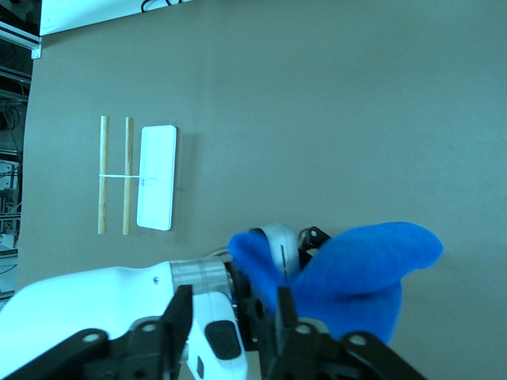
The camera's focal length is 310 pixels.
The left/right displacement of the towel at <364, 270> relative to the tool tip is nine centimetres to the right.
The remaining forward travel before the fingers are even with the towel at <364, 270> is six centimetres.
